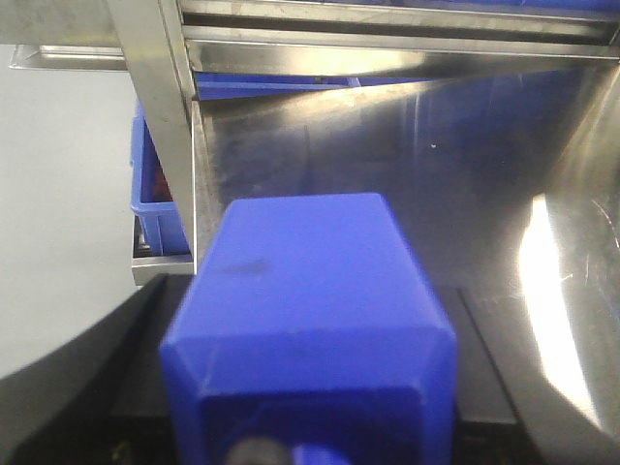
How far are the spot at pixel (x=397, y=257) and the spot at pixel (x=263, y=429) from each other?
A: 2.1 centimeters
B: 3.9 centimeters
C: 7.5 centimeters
B: 3.9 centimeters
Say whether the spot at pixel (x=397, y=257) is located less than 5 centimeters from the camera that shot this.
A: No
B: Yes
A: No
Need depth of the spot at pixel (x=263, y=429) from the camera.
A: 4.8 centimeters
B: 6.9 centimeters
B: 6.9 centimeters
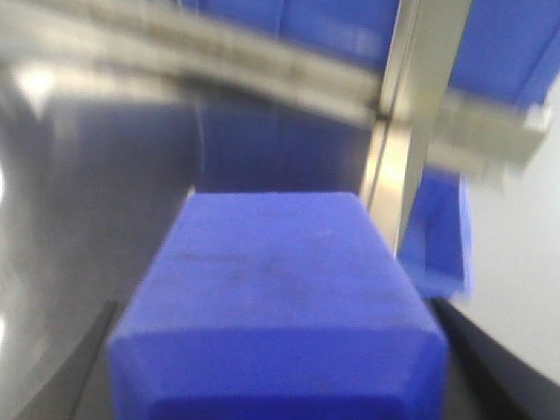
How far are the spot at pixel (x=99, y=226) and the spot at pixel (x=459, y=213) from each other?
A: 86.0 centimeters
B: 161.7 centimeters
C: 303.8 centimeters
A: 86.0 centimeters
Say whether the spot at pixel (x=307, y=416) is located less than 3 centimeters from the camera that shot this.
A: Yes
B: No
B: No
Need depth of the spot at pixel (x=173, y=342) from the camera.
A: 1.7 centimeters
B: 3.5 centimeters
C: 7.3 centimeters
C: 7.3 centimeters
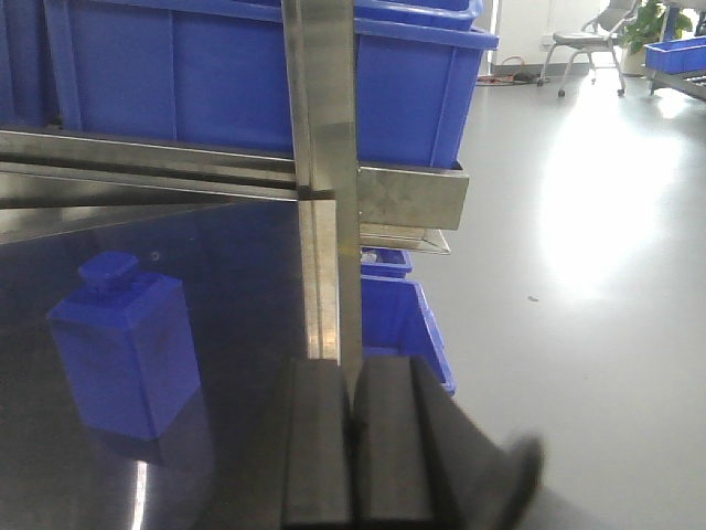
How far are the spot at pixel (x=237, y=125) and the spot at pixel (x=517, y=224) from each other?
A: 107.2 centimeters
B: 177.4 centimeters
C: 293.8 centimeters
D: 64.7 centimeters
B: 177.4 centimeters
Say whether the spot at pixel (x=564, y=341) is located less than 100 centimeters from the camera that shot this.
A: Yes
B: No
B: No
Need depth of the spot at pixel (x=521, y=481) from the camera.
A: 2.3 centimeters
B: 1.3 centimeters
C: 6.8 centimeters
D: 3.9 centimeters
C: 6.8 centimeters
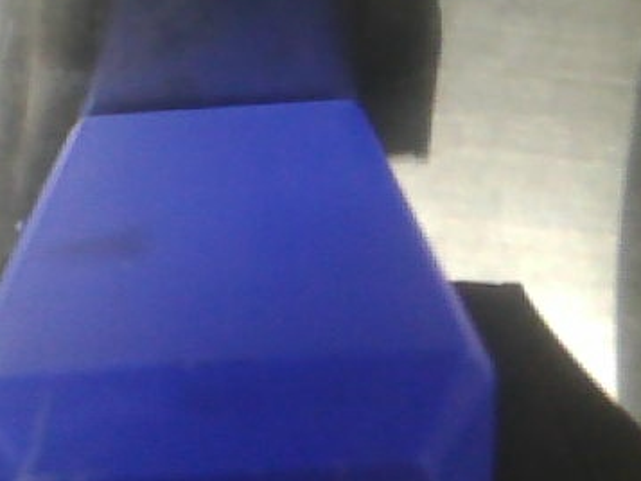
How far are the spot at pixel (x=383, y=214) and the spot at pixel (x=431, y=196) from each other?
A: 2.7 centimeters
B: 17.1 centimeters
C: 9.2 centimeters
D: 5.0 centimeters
D: 5.0 centimeters
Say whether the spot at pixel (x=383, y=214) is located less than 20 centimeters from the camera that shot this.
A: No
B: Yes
B: Yes
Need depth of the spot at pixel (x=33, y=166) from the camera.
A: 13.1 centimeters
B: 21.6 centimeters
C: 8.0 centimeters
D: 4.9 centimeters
A: 13.1 centimeters
